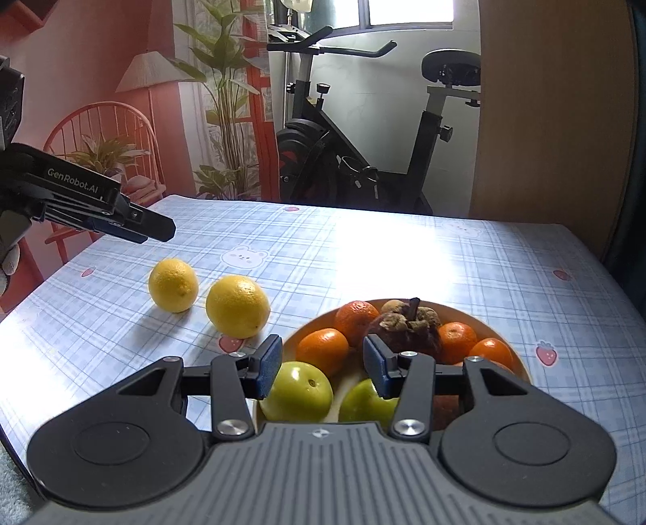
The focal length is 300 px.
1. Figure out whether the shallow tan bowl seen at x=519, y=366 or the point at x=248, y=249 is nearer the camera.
The shallow tan bowl seen at x=519, y=366
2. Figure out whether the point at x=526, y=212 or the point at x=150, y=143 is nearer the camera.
The point at x=526, y=212
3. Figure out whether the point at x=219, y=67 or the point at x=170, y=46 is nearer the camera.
The point at x=170, y=46
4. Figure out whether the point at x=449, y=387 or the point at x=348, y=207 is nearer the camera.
The point at x=449, y=387
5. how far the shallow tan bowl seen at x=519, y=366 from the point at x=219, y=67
1161 millimeters
